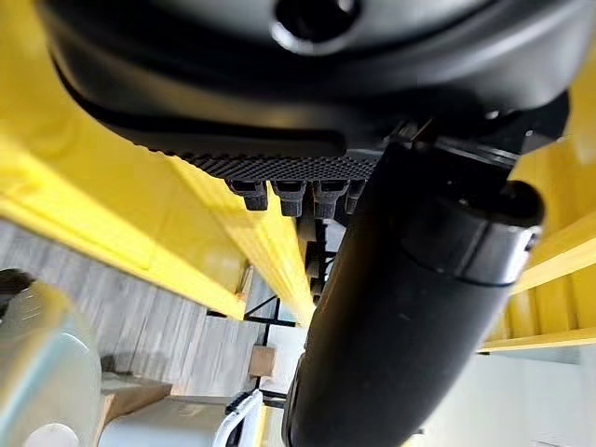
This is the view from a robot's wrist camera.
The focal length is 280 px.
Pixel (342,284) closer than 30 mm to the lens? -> no
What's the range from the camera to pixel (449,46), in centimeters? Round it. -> 4 cm
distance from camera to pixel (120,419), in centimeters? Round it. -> 69 cm
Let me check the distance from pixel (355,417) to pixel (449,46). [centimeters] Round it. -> 8 cm
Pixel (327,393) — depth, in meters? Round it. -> 0.07 m
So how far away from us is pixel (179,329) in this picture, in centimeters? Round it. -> 119 cm
